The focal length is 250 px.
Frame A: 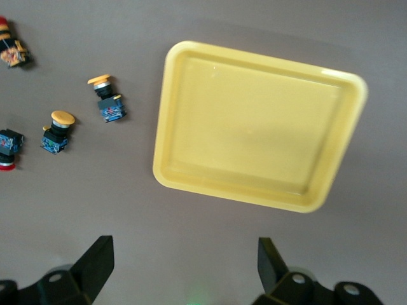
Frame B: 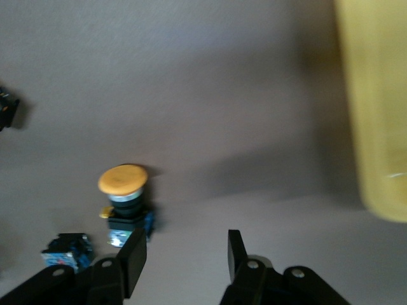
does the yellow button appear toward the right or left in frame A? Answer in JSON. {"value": "left"}
